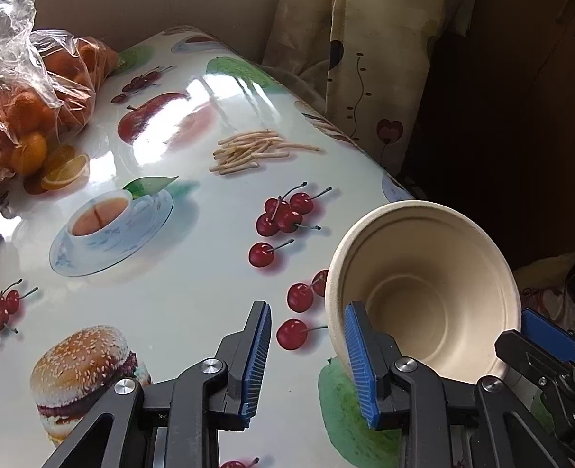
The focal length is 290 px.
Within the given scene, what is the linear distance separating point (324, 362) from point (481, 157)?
77.3cm

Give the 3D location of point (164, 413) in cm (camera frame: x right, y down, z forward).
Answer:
(-3.5, 4.9, 6.4)

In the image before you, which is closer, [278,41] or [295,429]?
[295,429]

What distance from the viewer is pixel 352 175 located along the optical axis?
9.56 inches

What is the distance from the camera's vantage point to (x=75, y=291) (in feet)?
0.52

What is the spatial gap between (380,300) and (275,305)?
2.79 inches

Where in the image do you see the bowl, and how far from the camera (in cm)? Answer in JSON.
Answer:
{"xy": [425, 288], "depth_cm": 19.1}

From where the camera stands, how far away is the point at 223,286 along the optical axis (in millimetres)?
184

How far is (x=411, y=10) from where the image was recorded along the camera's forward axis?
275 millimetres

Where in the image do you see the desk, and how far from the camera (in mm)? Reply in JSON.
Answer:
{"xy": [193, 278], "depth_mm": 183}

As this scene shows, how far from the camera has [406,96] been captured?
371 mm

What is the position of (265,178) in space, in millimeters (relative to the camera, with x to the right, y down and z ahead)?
(-18, -45, 231)

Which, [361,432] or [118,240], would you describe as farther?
[118,240]

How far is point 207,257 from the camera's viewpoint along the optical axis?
0.19 meters

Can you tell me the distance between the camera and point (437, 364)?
0.16 metres

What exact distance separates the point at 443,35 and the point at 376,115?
499 mm

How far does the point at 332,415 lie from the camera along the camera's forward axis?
151 mm

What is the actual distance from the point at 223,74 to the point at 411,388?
339mm

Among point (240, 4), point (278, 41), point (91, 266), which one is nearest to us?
point (91, 266)
